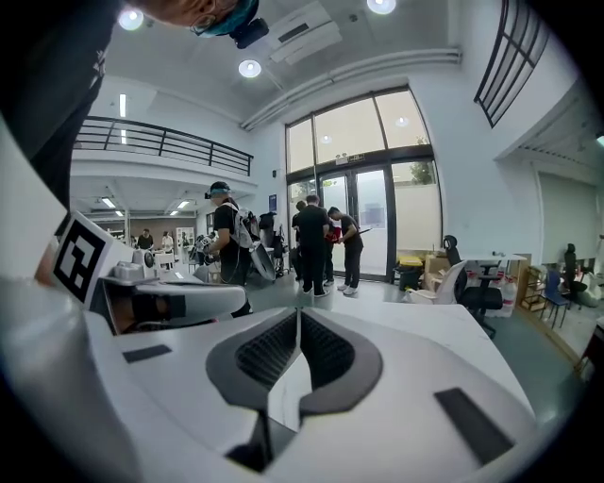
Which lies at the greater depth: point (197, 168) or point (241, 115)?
Comparing how far point (197, 168) and point (241, 115) are from the camera, the farther is point (241, 115).
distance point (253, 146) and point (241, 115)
distance from point (253, 146) to point (241, 115) is roughly 1.1 m
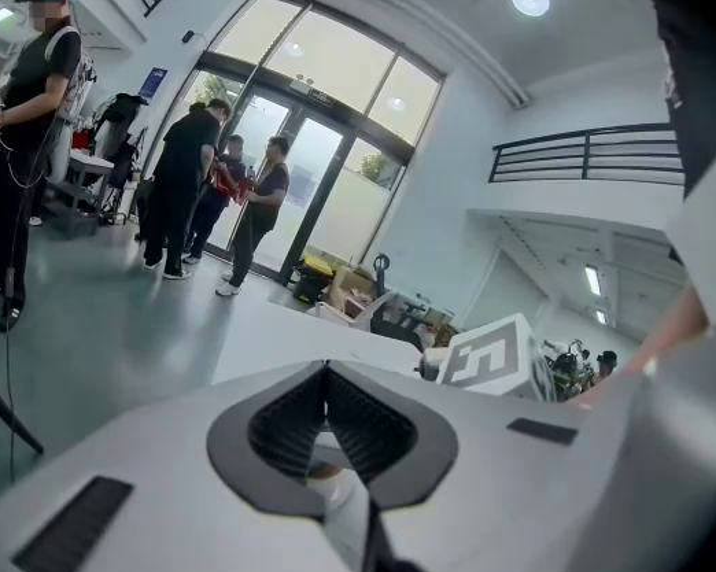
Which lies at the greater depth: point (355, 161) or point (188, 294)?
Comparing how far point (355, 161) and point (188, 294) are from the camera, the farther is point (355, 161).
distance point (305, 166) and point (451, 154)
distance from point (305, 166) to point (451, 154) is roughly 2.2 m
